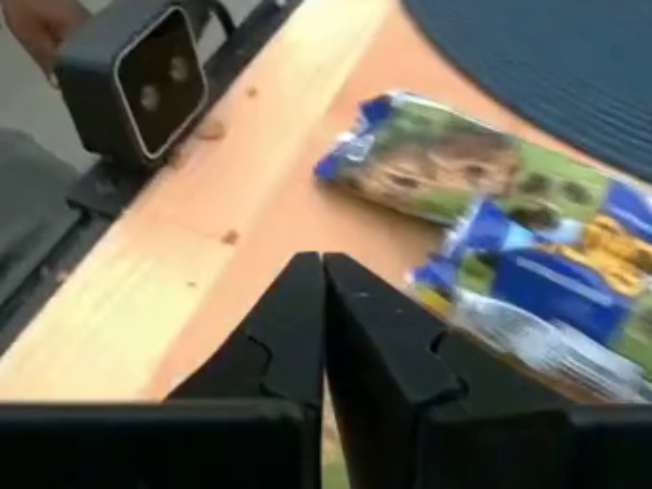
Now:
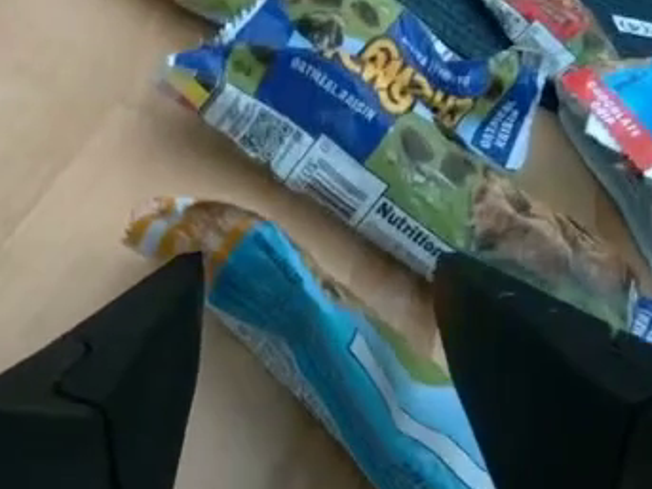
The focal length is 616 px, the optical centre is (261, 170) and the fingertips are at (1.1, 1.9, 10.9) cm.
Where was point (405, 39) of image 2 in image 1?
[623, 210]
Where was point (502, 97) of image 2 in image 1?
out of view
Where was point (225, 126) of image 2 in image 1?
[470, 326]
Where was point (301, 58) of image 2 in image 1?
[525, 256]
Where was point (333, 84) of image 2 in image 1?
[562, 277]
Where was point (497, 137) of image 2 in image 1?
out of view
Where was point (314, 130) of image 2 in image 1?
[552, 319]
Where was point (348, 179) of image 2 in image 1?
[598, 363]
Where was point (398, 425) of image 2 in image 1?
out of view
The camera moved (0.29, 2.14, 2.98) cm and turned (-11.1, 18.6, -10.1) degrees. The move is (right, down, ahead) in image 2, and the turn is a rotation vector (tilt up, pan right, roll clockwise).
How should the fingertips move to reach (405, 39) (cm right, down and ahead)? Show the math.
Same point in image 1: (623, 210)
Lens distortion: small
Without the rotation = (623, 210) rotated by (11.1, -18.6, 10.1) degrees = (389, 131)
Parallax in y = 131 - 39 = 92 px
Pixels from centre = 131 - 170 = -39 px
Depth = (focal length * move down - pixels from centre * move ahead) / parallax = (616 * 2.14 - (-39) * 2.98) / 92 = (1318.24 - (-116.22)) / 92 = 1434.46 / 92 = 15.6 cm
Right of the camera = (x - centre x) * depth / focal length = (405 - 261) * 15.6 / 616 = 3.6 cm
Down from the camera = (y - centre y) * depth / focal length = (39 - 170) * 15.6 / 616 = -3.3 cm
From the fingertips = (right, down, depth) - fingertips = (3.6, -3.3, 15.6) - (1.1, 1.9, 10.9) = (2.5, -5.2, 4.7) cm
Would the fingertips close on that exact spot? no
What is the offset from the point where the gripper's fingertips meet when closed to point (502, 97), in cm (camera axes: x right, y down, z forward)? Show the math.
Same point in image 1: out of view, so can't triangulate
Depth by eye: about 15.6 cm
Right of the camera = (x - centre x) * depth / focal length = (502 - 261) * 15.6 / 616 = 6.1 cm
Down from the camera = (y - centre y) * depth / focal length = (97 - 170) * 15.6 / 616 = -1.8 cm
From the fingertips = (right, down, depth) - fingertips = (6.1, -1.8, 15.6) - (1.1, 1.9, 10.9) = (5.0, -3.7, 4.7) cm
Would the fingertips close on that exact spot? no
